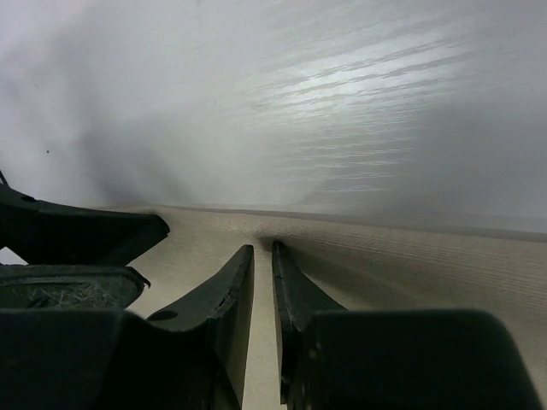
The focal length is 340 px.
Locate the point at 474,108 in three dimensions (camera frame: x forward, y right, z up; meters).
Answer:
(0.087, 0.052, 0.026)

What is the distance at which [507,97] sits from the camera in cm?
8.2

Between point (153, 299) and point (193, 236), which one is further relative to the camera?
point (153, 299)

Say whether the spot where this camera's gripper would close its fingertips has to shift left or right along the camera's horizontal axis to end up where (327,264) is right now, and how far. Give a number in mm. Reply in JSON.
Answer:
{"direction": "right", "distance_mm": 27}

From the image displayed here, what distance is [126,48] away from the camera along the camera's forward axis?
0.157 m

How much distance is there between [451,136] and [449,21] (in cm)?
2.9

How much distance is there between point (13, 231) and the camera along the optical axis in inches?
7.24

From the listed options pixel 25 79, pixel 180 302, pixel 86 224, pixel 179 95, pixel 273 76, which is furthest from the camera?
pixel 25 79

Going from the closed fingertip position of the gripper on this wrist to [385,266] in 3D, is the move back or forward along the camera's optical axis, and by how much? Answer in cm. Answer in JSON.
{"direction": "back", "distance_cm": 2.7}

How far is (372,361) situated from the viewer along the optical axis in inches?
1.21

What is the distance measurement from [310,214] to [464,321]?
0.330ft

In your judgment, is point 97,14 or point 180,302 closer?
point 180,302

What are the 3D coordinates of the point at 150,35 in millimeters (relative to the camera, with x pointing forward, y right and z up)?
(145, -54, 75)

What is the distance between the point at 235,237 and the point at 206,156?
4.1cm

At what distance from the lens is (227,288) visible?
0.308 feet

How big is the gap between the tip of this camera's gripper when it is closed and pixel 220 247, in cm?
3.6

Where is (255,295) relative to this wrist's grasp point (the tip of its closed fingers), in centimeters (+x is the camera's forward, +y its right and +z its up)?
(2.8, -0.5, -2.7)

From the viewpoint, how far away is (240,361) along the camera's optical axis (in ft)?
0.326

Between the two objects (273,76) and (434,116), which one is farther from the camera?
(273,76)

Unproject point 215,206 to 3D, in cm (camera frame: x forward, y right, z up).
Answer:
(16.6, -2.9, 0.1)

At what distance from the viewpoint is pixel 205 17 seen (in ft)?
0.408

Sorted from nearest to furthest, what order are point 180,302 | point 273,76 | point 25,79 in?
point 180,302 → point 273,76 → point 25,79

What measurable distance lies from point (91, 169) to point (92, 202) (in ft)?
0.101

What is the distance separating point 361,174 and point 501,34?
5.2cm

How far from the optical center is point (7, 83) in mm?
253

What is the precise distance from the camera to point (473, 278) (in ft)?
0.344

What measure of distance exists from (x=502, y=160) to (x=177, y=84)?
126 mm
